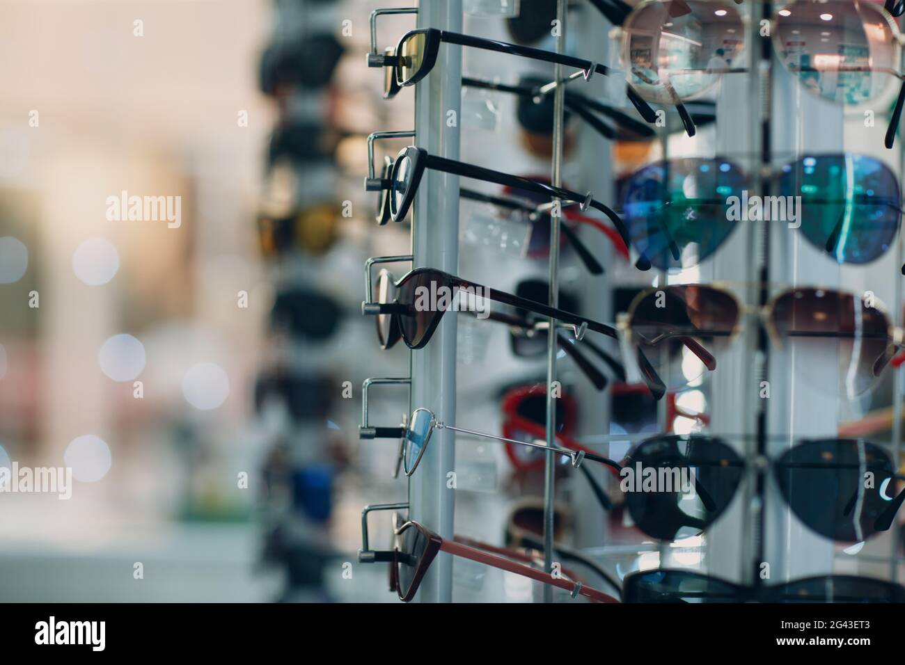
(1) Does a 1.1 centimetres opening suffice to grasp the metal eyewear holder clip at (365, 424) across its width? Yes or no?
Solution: No
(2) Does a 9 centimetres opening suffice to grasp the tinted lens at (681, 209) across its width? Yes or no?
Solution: Yes
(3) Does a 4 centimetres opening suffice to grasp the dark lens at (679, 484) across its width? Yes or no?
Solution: No
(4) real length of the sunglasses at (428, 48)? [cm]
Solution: Approx. 12.7 centimetres
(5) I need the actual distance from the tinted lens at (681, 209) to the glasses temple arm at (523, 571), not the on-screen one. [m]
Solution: Approx. 0.197 metres
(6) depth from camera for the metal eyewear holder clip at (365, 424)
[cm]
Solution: Approx. 60.9 centimetres
